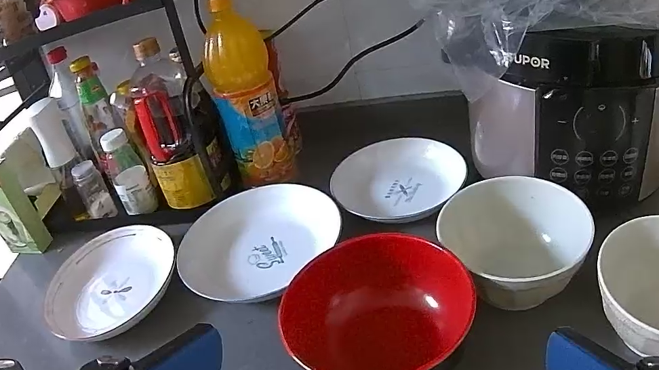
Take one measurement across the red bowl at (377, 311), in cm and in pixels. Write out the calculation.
Actual span: about 16.8 cm
Opposite edges: (277, 316), (477, 305)
Span in the image = sqrt((477 - 277)^2 + (316 - 305)^2) = 200 px
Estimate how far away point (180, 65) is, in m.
0.621
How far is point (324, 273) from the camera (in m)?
0.475
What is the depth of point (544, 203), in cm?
52.3
